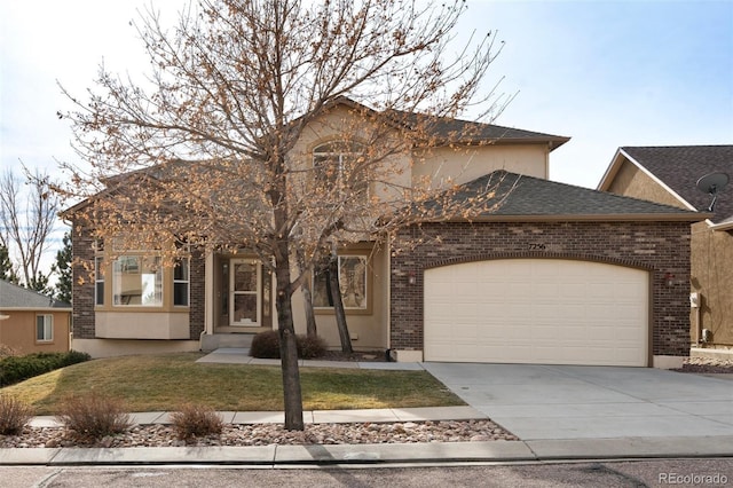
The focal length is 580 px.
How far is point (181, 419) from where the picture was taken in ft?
23.9

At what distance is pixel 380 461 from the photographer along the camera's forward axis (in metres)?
6.47

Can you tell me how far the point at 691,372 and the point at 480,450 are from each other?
867cm

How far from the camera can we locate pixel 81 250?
1667cm

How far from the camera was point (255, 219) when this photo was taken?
774 centimetres

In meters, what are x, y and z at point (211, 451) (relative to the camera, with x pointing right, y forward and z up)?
(-1.81, 6.75, -2.42)

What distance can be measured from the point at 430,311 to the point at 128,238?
25.5 ft

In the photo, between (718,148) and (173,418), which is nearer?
(173,418)

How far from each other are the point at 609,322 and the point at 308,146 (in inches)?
325

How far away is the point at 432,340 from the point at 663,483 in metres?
8.39

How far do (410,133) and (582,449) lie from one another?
14.5 ft

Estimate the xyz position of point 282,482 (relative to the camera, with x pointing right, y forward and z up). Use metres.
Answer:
(-0.85, 5.87, -2.42)

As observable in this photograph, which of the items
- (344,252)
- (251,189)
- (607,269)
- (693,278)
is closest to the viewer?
(251,189)

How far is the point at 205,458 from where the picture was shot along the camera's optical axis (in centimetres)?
657

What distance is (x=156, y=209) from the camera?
8242 millimetres

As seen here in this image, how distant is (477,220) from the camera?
1382 centimetres

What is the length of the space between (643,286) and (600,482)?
30.0 feet

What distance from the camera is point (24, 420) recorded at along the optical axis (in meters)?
7.71

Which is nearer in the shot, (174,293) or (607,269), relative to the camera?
(607,269)

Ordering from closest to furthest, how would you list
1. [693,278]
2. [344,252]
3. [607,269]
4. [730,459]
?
[730,459] < [607,269] < [344,252] < [693,278]

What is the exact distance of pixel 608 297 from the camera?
13711 millimetres

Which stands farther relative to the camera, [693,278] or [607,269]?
[693,278]

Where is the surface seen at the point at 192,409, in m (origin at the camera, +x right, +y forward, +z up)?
(-2.22, 7.41, -2.12)
